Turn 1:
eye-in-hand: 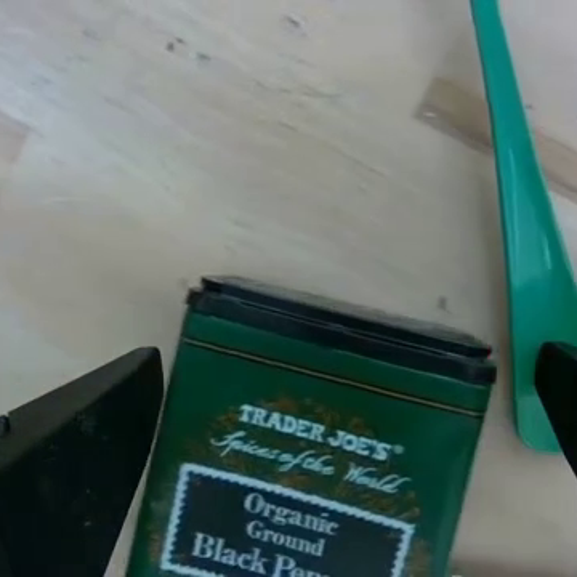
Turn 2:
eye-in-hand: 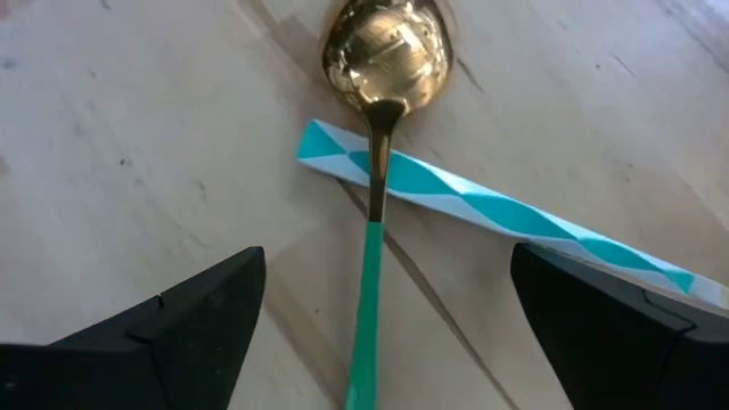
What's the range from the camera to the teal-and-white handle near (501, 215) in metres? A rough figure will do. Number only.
0.11

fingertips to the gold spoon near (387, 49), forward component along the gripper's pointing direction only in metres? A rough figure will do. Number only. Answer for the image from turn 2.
0.02

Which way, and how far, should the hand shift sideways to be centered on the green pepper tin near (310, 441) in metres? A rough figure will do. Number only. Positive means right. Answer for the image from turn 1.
-0.01

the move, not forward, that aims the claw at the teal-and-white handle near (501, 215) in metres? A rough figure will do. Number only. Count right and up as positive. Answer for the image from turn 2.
0.03, 0.02

